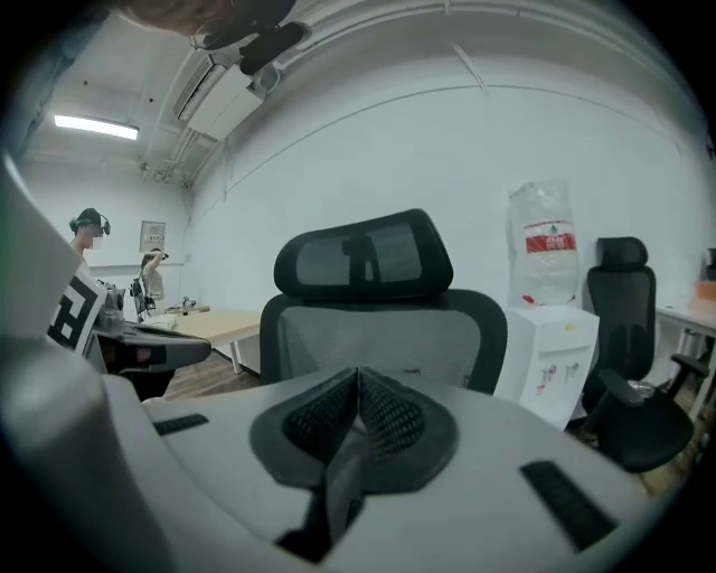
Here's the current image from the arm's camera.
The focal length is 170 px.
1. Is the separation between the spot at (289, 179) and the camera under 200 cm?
Yes.
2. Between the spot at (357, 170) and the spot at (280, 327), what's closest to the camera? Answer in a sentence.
Checking the spot at (357, 170) against the spot at (280, 327), the one with less depth is the spot at (280, 327).
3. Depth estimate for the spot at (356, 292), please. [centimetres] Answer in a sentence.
From the viewpoint of this photo, the spot at (356, 292) is 30.7 cm away.
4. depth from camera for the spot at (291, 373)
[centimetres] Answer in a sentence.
The camera sees the spot at (291, 373) at a depth of 35.2 cm.
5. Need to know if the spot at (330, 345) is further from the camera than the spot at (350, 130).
No.
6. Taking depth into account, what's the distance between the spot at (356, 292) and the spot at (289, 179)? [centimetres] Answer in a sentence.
Measured point to point, the spot at (356, 292) and the spot at (289, 179) are 113.6 cm apart.
